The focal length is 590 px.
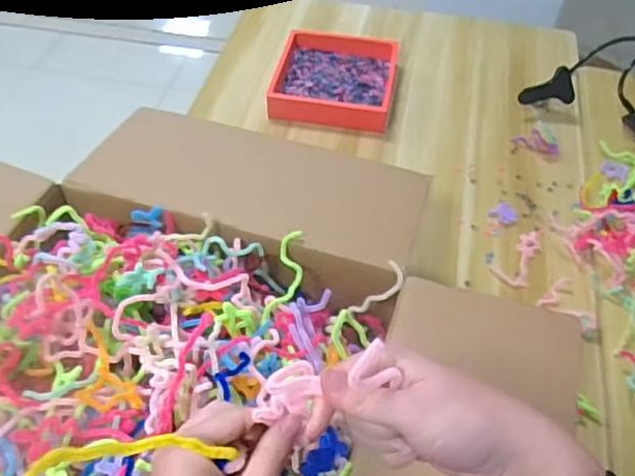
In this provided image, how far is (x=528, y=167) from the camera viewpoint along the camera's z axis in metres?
1.237

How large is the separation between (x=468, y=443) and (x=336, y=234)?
1.771 ft

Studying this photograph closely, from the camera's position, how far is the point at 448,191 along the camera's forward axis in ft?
3.795

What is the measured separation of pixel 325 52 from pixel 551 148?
0.584m

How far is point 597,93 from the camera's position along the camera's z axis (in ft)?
4.635

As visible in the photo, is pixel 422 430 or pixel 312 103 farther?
pixel 312 103

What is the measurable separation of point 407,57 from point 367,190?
0.646 metres

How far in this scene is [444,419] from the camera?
1.087 feet

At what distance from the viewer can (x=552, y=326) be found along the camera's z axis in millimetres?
662

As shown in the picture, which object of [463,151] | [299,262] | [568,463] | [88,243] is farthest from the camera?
[463,151]

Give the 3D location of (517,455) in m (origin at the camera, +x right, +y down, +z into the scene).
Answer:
(0.114, 0.124, 0.330)

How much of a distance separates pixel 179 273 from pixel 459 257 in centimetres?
54.4

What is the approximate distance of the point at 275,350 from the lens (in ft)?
2.254

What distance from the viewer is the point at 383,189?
0.991 metres

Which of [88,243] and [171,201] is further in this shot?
[171,201]

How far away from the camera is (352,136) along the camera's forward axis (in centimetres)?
126.0

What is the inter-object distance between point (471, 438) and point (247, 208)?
0.748 m

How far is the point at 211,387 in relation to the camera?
0.596m

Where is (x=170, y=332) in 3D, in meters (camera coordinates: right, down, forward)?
(-0.172, 0.111, 0.692)

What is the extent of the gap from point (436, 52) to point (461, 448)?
1.350m

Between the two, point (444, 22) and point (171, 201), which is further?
point (444, 22)

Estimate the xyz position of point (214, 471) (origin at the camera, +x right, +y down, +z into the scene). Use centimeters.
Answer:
(-6.1, 13.9, 35.1)

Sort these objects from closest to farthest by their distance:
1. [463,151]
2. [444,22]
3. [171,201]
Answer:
[171,201] < [463,151] < [444,22]
